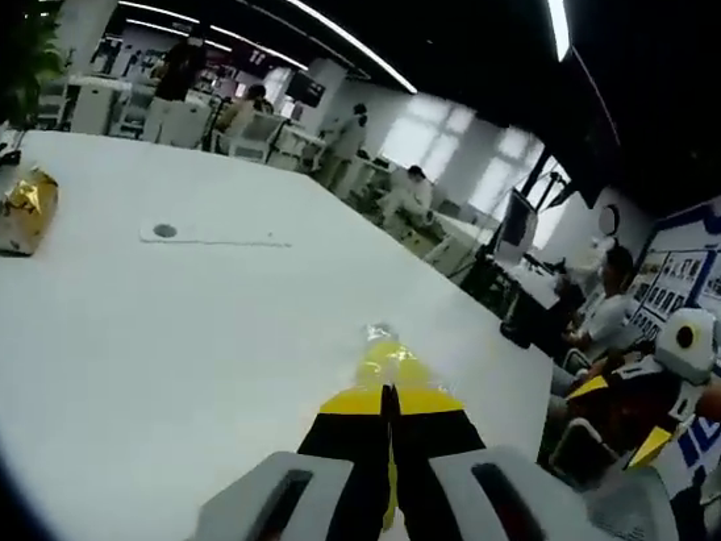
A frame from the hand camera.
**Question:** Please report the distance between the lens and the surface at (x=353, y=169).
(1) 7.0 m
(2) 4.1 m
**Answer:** 2

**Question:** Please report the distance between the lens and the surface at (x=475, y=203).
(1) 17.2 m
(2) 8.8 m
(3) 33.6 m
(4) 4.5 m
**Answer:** 4

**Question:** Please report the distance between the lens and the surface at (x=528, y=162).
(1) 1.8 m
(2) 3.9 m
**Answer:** 2

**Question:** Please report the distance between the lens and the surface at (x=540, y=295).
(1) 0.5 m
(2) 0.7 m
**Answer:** 2

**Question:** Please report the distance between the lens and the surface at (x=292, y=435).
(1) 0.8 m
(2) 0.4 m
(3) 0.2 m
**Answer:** 3

